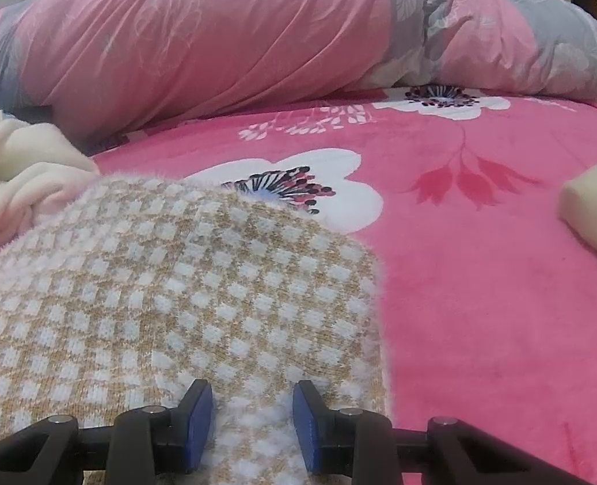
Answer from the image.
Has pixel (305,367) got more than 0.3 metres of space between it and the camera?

nope

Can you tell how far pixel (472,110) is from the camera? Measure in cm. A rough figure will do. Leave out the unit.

60

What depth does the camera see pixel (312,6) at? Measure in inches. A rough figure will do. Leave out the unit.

22

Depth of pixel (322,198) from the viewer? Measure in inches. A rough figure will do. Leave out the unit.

16

